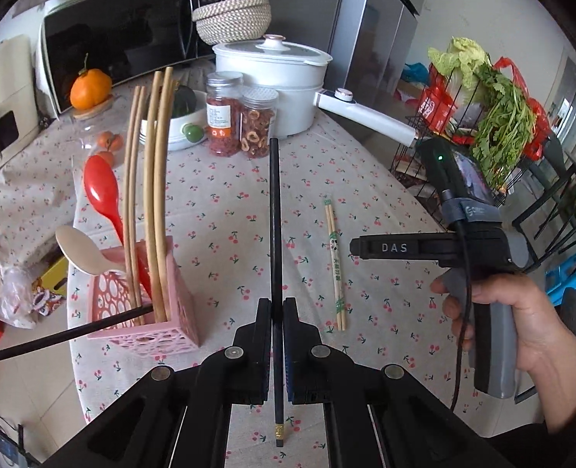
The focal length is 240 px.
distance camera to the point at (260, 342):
8.4 centimeters.
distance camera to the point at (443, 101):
38.2 centimeters.
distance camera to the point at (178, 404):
5.8 centimeters.
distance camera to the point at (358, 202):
38.6 centimeters.
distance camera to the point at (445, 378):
21.1 centimeters.
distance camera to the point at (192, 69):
52.8 centimeters.
